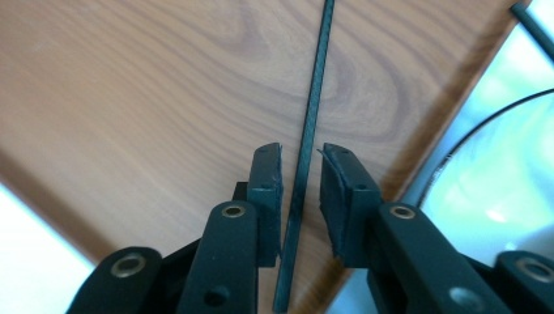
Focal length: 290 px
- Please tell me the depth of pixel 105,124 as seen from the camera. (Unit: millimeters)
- roughly 136 millimeters
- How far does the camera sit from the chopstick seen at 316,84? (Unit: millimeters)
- roughly 137 millimeters
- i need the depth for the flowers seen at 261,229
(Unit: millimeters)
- no flowers in this image
